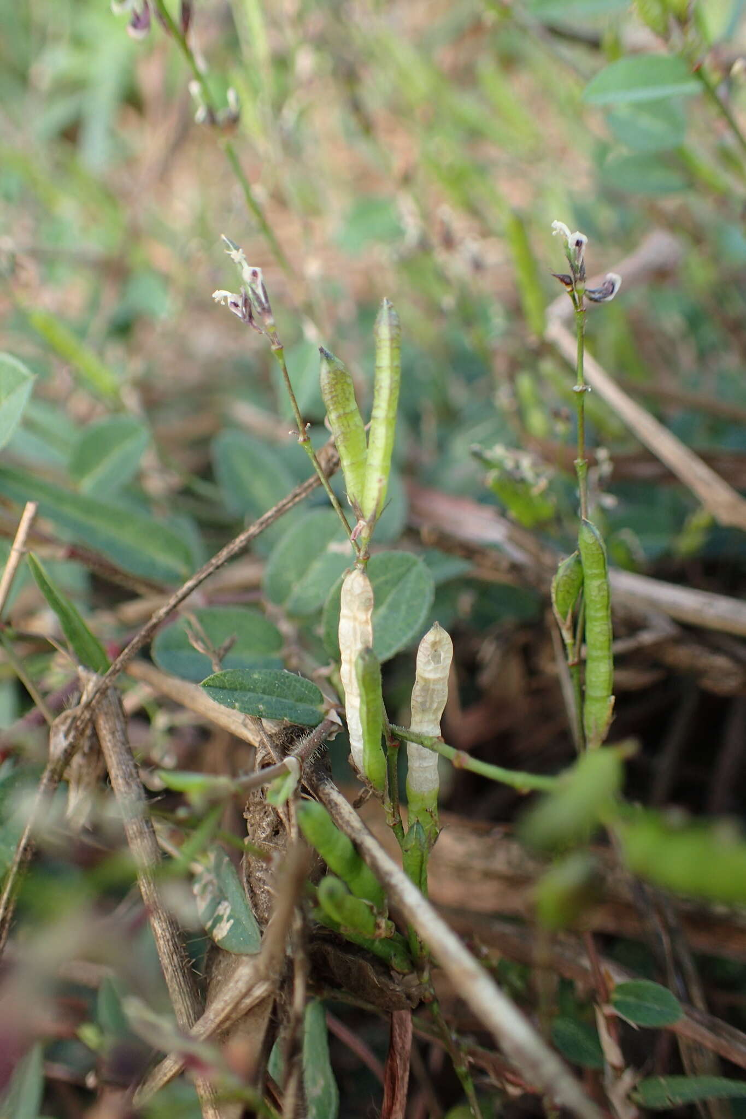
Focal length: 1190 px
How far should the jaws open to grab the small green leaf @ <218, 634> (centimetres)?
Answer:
Around 0.7 cm across.
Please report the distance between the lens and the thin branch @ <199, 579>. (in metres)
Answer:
Its depth is about 0.121 m.
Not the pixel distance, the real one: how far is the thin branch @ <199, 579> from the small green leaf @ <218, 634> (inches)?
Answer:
Roughly 0.8 in in a straight line.
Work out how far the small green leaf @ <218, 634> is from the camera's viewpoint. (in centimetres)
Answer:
Estimated at 13.9 cm.
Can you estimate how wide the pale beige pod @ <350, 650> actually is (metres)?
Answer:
Around 0.003 m, I'd say.
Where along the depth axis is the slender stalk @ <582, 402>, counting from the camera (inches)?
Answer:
The slender stalk @ <582, 402> sits about 4.2 in away.
